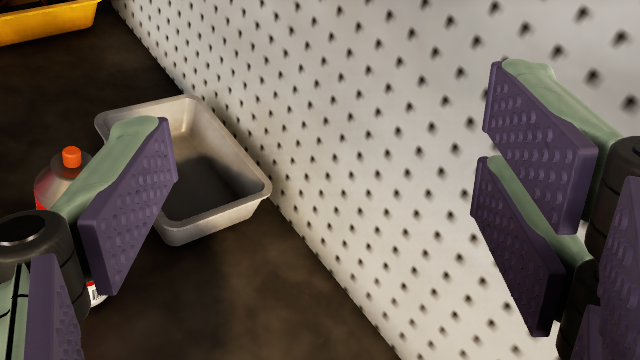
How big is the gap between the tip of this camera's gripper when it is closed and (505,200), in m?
0.042

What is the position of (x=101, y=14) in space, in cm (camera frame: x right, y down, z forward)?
(-38.5, -29.2, 94.9)

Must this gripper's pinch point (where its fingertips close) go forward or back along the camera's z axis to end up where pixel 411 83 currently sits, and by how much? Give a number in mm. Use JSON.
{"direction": "forward", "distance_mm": 361}

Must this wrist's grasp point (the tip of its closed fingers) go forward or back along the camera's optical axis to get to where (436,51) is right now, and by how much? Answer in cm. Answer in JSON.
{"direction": "forward", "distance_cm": 32.9}

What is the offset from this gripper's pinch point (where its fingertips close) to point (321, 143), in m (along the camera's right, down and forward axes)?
(0.000, -0.040, 0.490)

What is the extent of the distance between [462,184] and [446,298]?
0.421 feet

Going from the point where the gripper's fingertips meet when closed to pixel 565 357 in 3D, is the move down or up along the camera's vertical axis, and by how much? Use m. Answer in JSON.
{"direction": "down", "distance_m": 0.037}

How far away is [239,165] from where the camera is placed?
0.712 meters

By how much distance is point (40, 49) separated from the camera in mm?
841

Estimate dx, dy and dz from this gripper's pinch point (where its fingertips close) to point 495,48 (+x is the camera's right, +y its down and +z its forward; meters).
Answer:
(0.134, -0.099, 0.286)

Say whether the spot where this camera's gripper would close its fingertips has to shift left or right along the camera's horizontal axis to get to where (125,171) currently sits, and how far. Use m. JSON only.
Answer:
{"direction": "left", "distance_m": 0.042}

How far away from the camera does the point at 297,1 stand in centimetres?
58.0

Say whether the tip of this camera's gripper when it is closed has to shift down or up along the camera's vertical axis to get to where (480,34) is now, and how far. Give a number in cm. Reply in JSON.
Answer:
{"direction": "up", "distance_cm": 11.2}

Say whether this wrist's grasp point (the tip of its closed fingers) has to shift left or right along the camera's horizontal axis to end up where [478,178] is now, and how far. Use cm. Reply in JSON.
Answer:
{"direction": "right", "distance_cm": 4.1}

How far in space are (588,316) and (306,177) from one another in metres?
0.576

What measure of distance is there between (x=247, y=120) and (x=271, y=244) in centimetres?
17.3

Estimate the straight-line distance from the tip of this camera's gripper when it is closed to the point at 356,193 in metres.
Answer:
0.470

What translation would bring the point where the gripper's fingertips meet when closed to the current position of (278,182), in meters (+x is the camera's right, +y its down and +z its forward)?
(-0.057, 0.006, 0.587)

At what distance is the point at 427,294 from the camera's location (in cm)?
55.8

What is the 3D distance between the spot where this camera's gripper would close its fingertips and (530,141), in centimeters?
4.7
